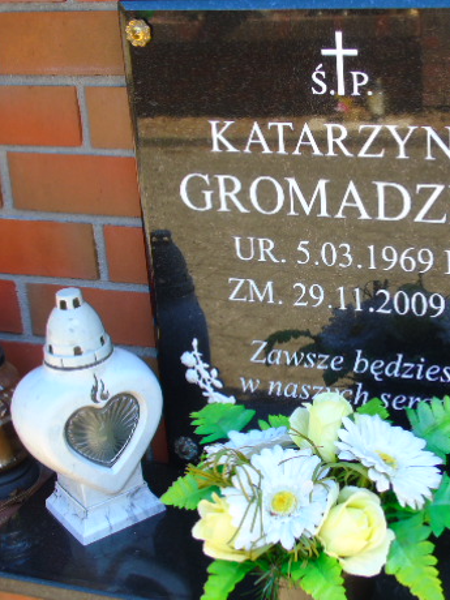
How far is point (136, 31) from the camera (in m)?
1.095
